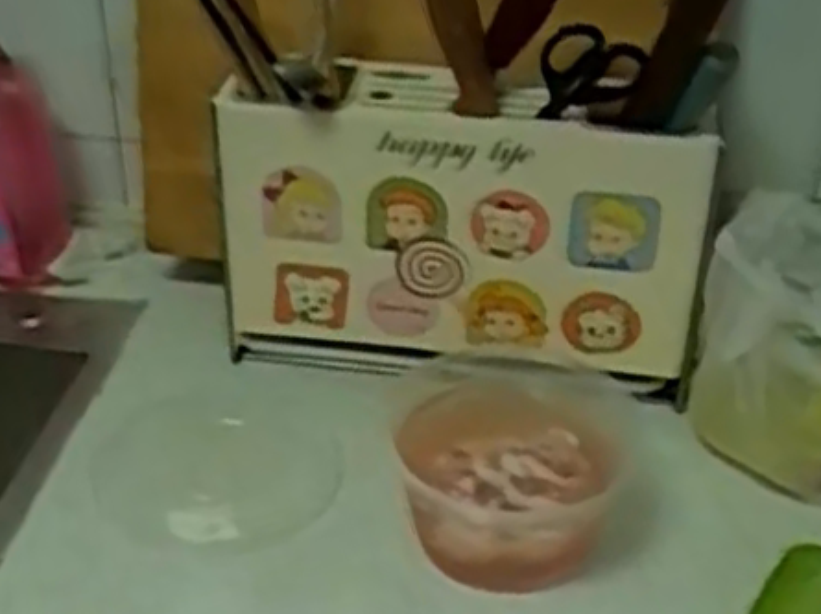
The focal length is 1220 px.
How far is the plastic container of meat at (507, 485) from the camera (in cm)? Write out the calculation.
Endpoints: (393, 447), (622, 447)
Physical size: about 15.5 cm
Size in the image = 622 - 393 = 229 px
Distance from the camera = focal length * physical size / size in the image = 1220 * 15.5 / 229 = 82.6 cm
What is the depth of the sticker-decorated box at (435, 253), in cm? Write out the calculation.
Endpoints: (222, 193), (709, 244)
Physical size: about 36.9 cm
Size in the image = sqrt((709 - 222)^2 + (244 - 193)^2) = 490 px
Distance from the camera = focal length * physical size / size in the image = 1220 * 36.9 / 490 = 91.9 cm
